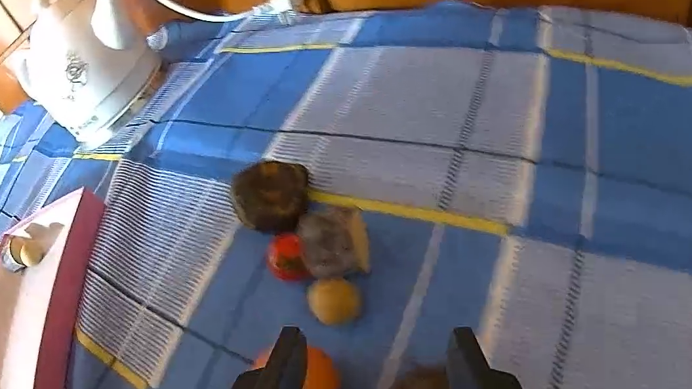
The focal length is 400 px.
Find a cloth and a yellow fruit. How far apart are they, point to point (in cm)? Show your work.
Cloth: at (663, 222), depth ≈ 17.9 cm
Yellow fruit: at (335, 299), depth ≈ 19.4 cm
Gap across the image ≈ 18.0 cm
Depth gap = 19.4 - 17.9 = 1.5 cm
Total distance = √(gap across the image² + depth gap²) = √(18.0² + 1.5²) = 18.1 cm
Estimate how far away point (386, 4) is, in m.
0.377
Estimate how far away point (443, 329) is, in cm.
18.9
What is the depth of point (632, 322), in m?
0.161
